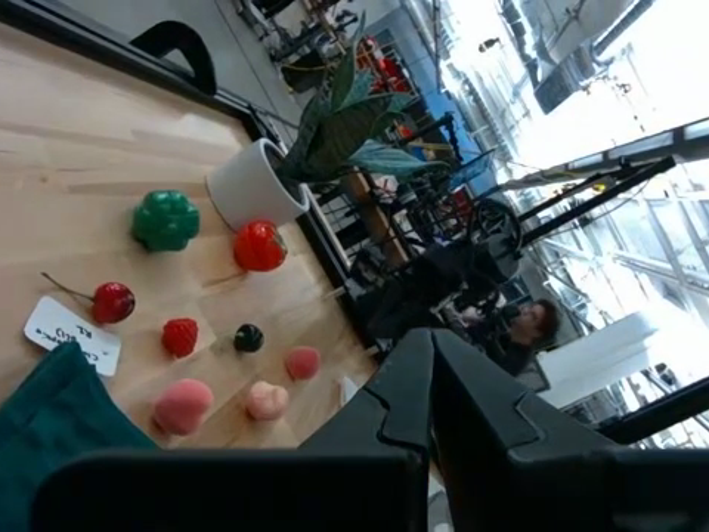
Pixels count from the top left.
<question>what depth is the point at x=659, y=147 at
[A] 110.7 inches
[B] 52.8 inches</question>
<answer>A</answer>
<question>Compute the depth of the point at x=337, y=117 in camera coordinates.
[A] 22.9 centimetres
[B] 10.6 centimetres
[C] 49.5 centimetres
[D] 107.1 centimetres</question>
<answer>C</answer>
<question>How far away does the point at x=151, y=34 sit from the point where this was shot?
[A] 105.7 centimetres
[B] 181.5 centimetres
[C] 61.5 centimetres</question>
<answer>C</answer>
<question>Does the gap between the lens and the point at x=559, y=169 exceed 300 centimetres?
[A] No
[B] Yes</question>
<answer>B</answer>
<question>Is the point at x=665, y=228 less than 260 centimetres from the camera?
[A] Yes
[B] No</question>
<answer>B</answer>
